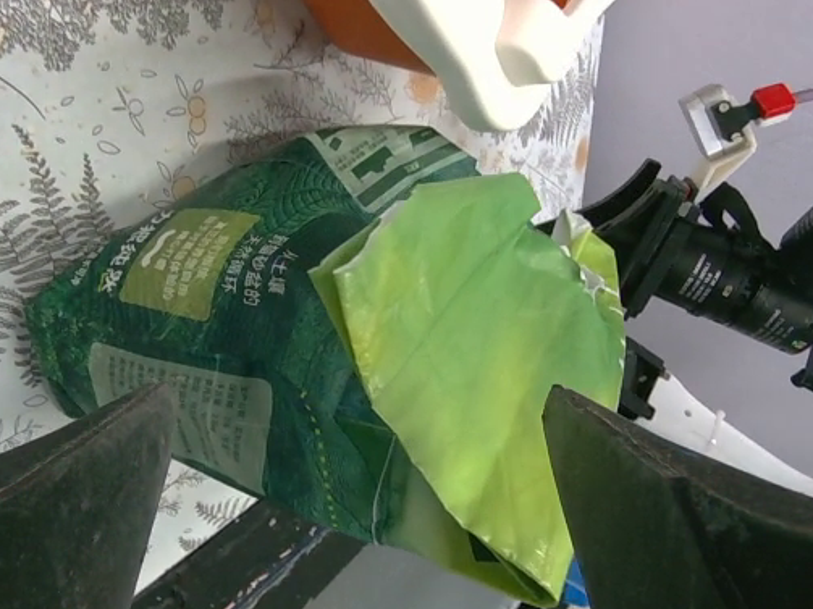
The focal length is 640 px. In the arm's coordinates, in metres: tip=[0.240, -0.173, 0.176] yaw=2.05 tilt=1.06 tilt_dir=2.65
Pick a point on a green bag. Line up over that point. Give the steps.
Green bag: at (430, 420)
Spot straight below the gripper: (6, 284)
Offset right in the picture: about 0.023 m
Offset up in the picture: about -0.014 m
Picture right, in the arm's axes = (cos(yaw), sin(yaw)) = (cos(2.05), sin(2.05)) = (-0.461, 0.887)
Picture up, in the arm's axes = (-sin(yaw), cos(yaw)) = (-0.887, -0.461)
Move = offset right * picture right + offset up * picture up = 0.023 * (-0.461, 0.887) + (-0.014) * (-0.887, -0.461) = (0.002, 0.027) m
Goal = tip + move = (0.240, -0.173) + (0.002, 0.027) = (0.242, -0.146) m
Distance to move = sqrt(0.002^2 + 0.027^2) = 0.027 m
Lined up to begin with (within 0.02 m)? 0.027 >= 0.02, so no
